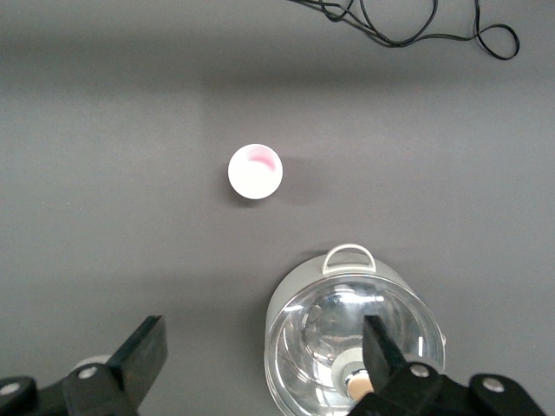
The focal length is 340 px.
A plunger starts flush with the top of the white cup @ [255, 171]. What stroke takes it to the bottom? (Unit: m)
0.066
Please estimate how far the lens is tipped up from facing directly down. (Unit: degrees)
5
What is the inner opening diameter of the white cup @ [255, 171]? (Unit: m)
0.070
